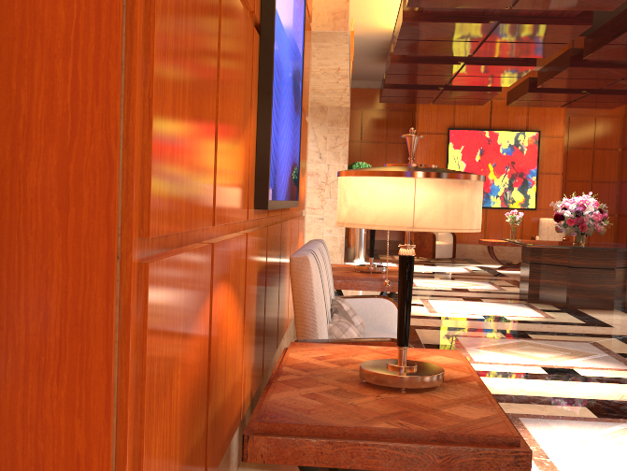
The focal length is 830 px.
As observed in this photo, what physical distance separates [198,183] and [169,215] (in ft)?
1.13

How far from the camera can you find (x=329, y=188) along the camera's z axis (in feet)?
45.5

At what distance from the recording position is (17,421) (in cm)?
161

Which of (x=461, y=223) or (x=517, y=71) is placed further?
(x=517, y=71)

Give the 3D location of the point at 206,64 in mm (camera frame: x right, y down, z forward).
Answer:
(-286, -460, 2224)

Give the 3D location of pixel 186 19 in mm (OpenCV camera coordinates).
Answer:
(-297, -505, 1934)

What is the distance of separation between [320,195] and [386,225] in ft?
37.7

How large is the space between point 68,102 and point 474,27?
8.91 m

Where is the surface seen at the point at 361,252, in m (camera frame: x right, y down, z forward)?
(0.92, 0.34, 16.08)

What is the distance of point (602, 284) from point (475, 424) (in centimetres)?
825

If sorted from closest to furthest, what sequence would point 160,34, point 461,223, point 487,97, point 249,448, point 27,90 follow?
point 27,90 → point 160,34 → point 249,448 → point 461,223 → point 487,97

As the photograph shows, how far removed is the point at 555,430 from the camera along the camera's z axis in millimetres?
4435

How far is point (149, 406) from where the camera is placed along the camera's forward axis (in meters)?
1.71

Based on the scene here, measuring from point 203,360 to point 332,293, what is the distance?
2.37 m

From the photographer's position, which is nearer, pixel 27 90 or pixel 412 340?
pixel 27 90

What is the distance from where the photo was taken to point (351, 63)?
45.8ft

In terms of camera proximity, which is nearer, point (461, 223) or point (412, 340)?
point (461, 223)

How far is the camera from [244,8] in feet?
9.54

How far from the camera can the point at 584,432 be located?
4.42 meters

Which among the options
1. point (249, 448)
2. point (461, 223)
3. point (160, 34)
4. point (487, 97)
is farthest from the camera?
point (487, 97)

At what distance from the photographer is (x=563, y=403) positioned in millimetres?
5066

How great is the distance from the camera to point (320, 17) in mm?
7674

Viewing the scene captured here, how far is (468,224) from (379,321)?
2789 millimetres
